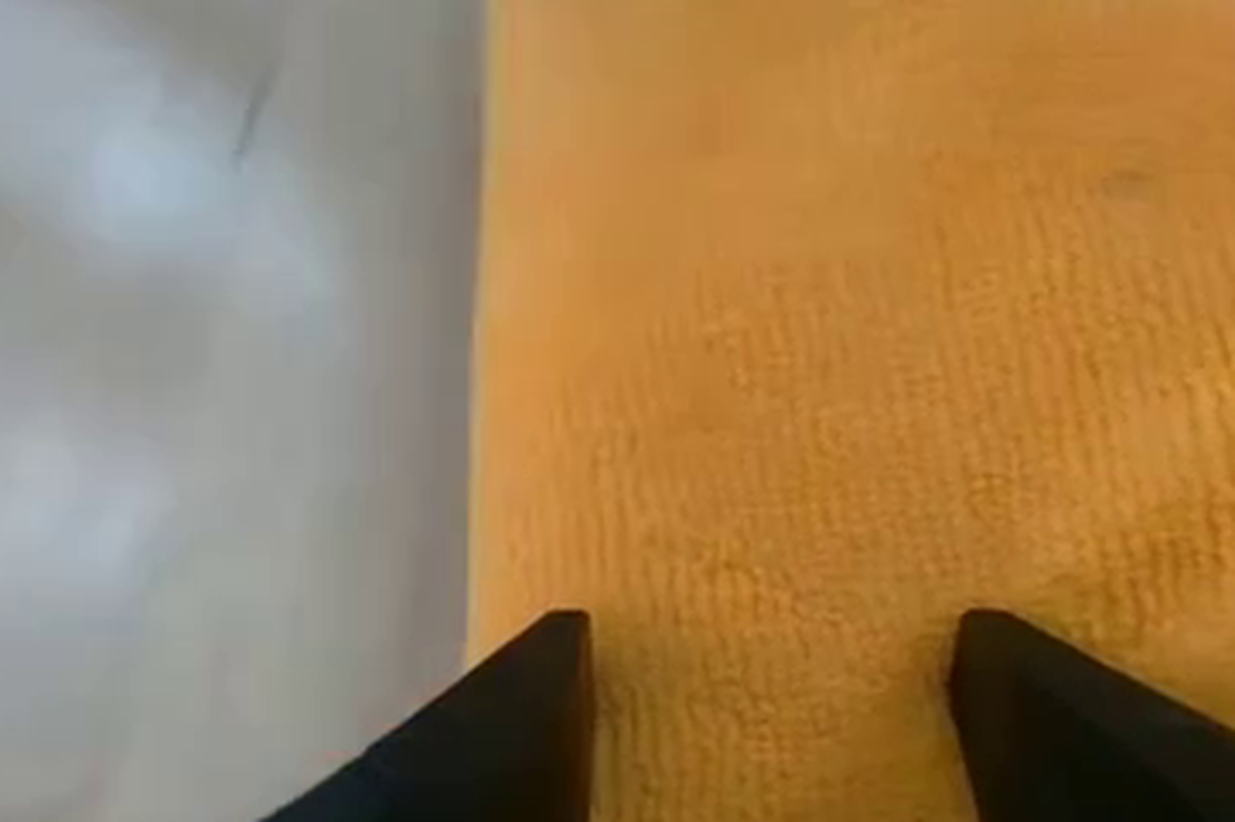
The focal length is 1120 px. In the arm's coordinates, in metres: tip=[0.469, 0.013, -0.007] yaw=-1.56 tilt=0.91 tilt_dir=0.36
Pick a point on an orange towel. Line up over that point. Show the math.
Orange towel: pixel (1130, 267)
Spot straight below the gripper: (788, 689)
Error right in the picture ≈ 0.039 m
Error up in the picture ≈ 0.043 m
Picture right, in the arm's axes = (cos(yaw), sin(yaw)) = (cos(-1.56), sin(-1.56)) = (0.011, -1.000)
Picture up, in the arm's axes = (-sin(yaw), cos(yaw)) = (1.000, 0.011)
Move = error right * picture right + error up * picture up = 0.039 * (0.011, -1.000) + 0.043 * (1.000, 0.011) = (0.043, -0.039) m
New position = tip + move = (0.469, 0.013) + (0.043, -0.039) = (0.512, -0.026) m
Distance to move = sqrt(0.043^2 + (-0.039)^2) = 0.058 m
Lined up before the move (within 0.02 m)? 0.058 >= 0.02, so no
